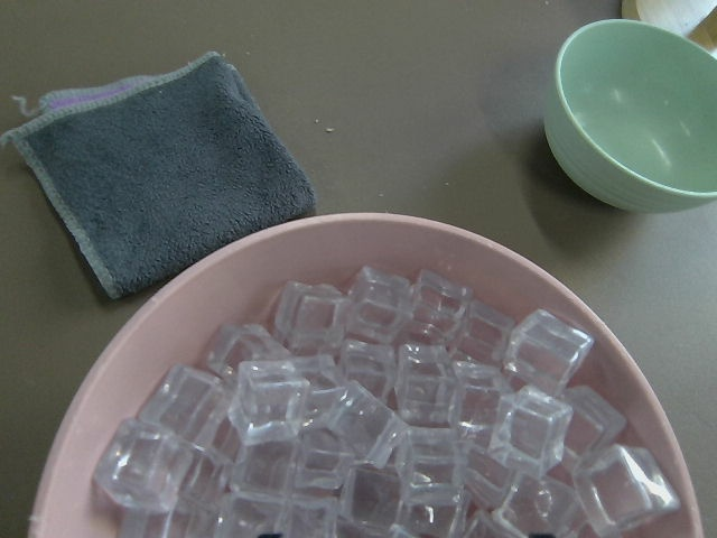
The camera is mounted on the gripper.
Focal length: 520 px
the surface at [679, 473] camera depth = 6.8 inches
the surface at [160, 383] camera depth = 7.3 inches
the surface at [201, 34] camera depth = 13.5 inches
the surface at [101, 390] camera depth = 6.3 inches
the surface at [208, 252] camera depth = 10.8 inches
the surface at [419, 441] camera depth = 7.8 inches
